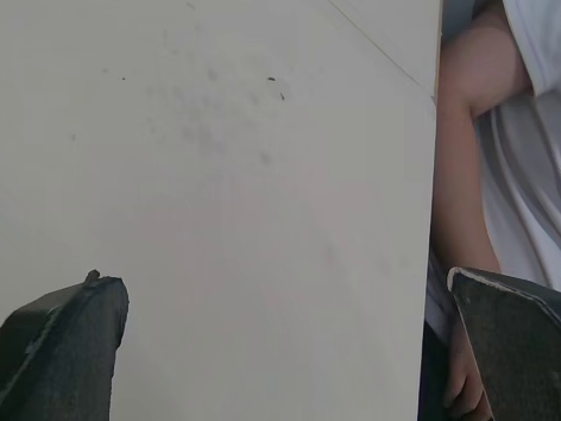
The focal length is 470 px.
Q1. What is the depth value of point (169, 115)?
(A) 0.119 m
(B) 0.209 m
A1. (B) 0.209 m

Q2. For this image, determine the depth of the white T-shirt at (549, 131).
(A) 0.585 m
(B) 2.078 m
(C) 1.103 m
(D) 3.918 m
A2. (A) 0.585 m

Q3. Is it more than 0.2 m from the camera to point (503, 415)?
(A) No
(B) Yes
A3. (A) No

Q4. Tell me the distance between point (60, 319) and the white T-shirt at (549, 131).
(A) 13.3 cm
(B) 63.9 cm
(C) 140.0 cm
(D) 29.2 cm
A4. (B) 63.9 cm

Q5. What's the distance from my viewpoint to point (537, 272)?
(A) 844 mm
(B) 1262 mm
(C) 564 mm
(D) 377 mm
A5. (C) 564 mm

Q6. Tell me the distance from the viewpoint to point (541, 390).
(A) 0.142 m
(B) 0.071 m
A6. (B) 0.071 m

